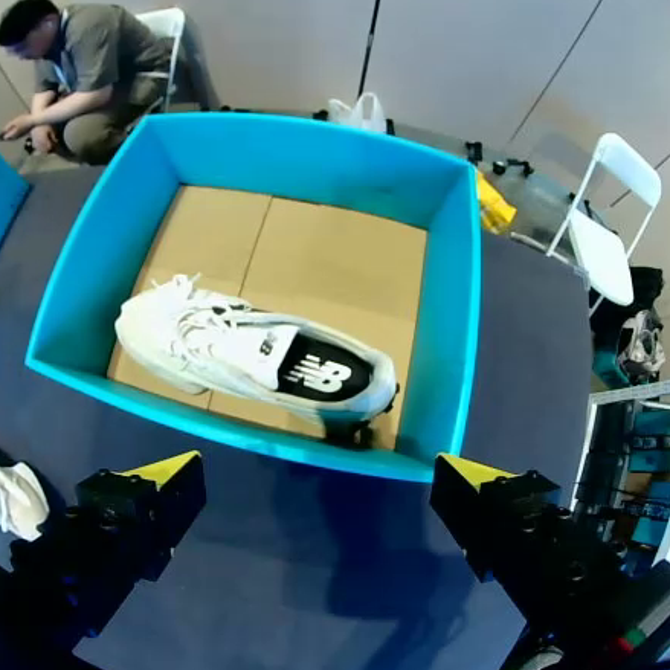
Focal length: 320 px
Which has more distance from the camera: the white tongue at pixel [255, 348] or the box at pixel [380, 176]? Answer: It would be the box.
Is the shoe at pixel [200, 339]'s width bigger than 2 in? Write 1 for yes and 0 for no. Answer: 1
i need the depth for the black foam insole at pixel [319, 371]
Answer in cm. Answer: It's roughly 30.6 cm from the lens.
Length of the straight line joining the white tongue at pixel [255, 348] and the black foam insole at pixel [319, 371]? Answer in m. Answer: About 0.083 m, straight-line.
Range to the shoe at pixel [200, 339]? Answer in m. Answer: About 0.259 m from the camera.
